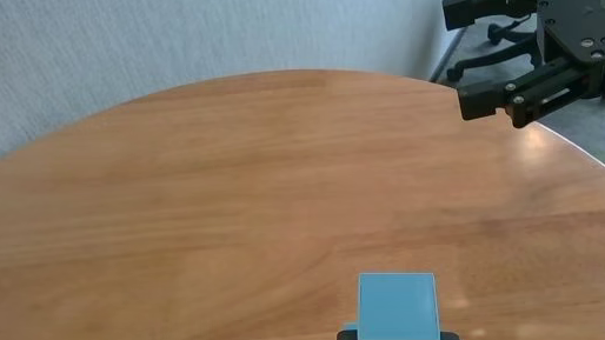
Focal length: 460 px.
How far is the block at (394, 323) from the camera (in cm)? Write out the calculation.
True size ≈ 3.0 cm
Edges: (358, 323), (438, 323)
Size in pixels = 438 − 358 = 80 px
Depth = focal length × true size ÷ size in pixels = 460 × 3.0 ÷ 80 = 17.2 cm
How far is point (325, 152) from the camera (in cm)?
39.0
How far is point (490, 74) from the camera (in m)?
1.806
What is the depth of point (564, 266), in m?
0.305
